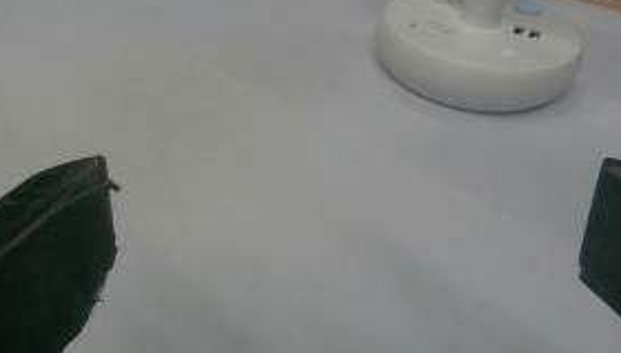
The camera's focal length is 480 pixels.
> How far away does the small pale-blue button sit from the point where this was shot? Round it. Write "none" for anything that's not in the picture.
roughly 30 centimetres
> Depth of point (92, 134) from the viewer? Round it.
roughly 24 centimetres
